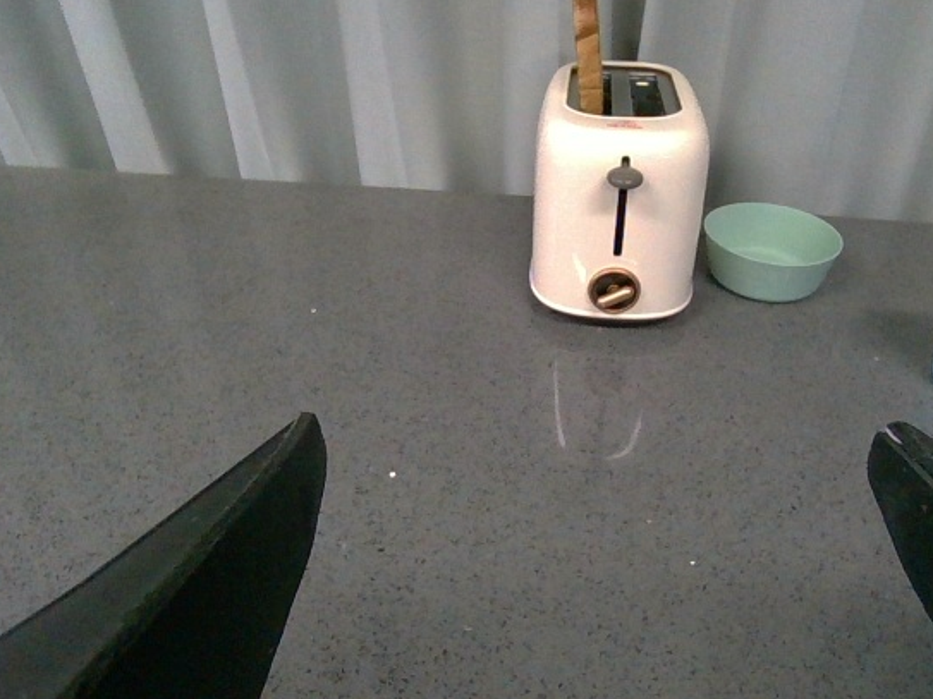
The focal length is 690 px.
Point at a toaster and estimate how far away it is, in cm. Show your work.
Position in the image: (621, 176)
Edges: (534, 186), (704, 196)
Apparent span = sqrt((704 - 534)**2 + (196 - 186)**2) = 170 px
True span ~ 12.6 cm
Distance from the camera = focal length * true span / apparent span = 690 * 12.6 / 170 = 51.1 cm
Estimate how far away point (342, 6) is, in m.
0.69
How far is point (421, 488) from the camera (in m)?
0.41
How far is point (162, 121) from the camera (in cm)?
79.0
